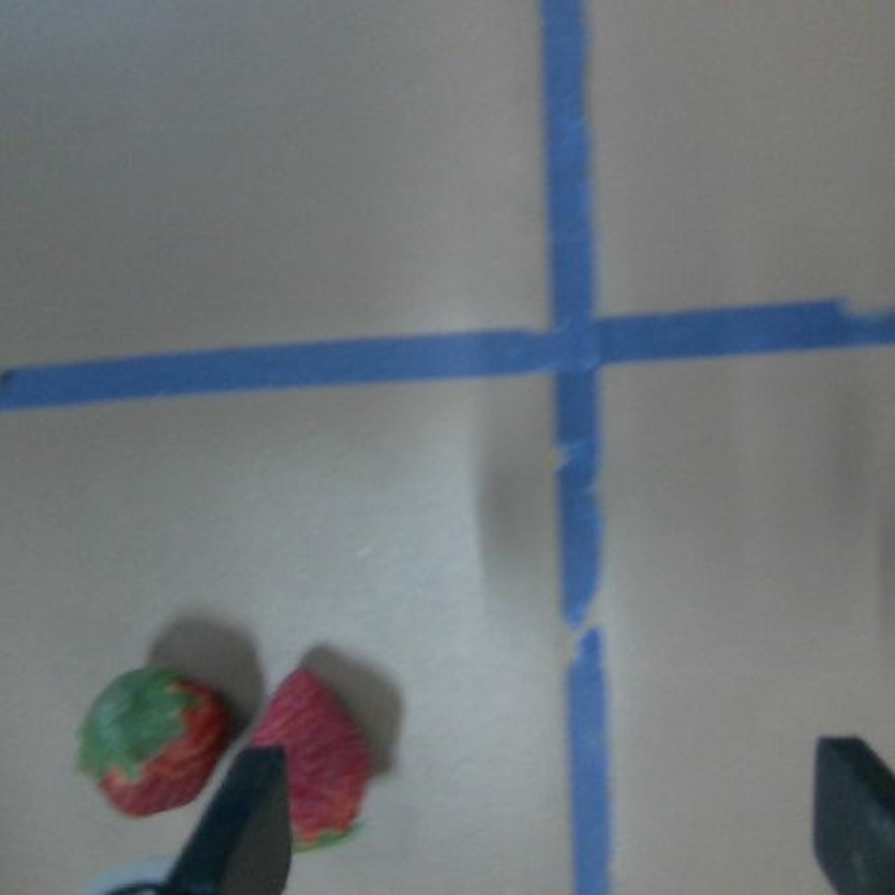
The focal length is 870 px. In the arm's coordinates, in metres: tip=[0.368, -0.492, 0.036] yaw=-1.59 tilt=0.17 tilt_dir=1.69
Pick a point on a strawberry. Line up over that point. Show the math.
Strawberry: pixel (155, 728)
Going straight down, the gripper lands at: (563, 679)
Gap right in the picture ≈ -0.088 m
Gap up in the picture ≈ -0.006 m
Picture right, in the arm's axes = (cos(yaw), sin(yaw)) = (cos(-1.59), sin(-1.59)) = (-0.019, -1.000)
Picture up, in the arm's axes = (-sin(yaw), cos(yaw)) = (1.000, -0.019)
Move = gap right × picture right + gap up × picture up = -0.088 × (-0.019, -1.000) + (-0.006) × (1.000, -0.019) = (-0.004, 0.088) m
Goal = tip + move = (0.368, -0.492) + (-0.004, 0.088) = (0.364, -0.404) m
Distance to move = √((-0.004)² + 0.088²) = 0.088 m
Lined up to begin with (within 0.02 m)? 0.088 ≥ 0.02, so no
